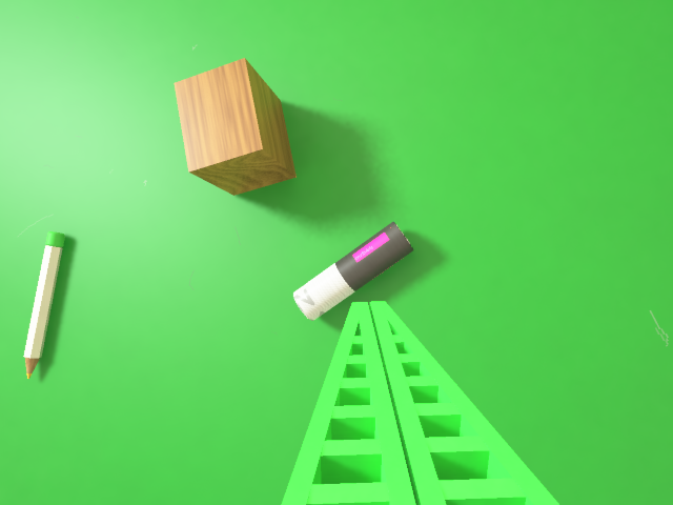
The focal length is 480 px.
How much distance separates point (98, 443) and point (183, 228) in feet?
0.449

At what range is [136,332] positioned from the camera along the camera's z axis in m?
0.289

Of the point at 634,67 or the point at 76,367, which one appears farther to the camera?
the point at 76,367

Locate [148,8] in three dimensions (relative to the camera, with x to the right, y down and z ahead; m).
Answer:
(-0.123, -0.159, 0.315)

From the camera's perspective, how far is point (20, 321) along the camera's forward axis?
310 millimetres

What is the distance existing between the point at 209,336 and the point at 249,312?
0.091 ft

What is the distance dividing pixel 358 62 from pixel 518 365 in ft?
0.606

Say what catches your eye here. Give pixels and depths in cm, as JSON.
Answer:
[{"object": "battery", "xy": [352, 271], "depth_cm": 24.2}, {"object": "pencil", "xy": [43, 300], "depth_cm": 29.8}, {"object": "block", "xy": [233, 128], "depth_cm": 23.3}]

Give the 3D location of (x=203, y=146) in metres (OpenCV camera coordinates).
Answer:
(-0.065, -0.052, 0.236)

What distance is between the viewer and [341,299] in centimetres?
24.9

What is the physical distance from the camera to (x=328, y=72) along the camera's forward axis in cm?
27.9

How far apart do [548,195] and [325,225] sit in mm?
116

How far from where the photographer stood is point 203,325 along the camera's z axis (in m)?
0.279

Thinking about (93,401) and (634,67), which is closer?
(634,67)

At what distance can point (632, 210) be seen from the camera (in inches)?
9.11

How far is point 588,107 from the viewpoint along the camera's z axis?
0.242m

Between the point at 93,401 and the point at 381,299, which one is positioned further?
the point at 93,401

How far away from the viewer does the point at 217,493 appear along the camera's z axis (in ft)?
0.869
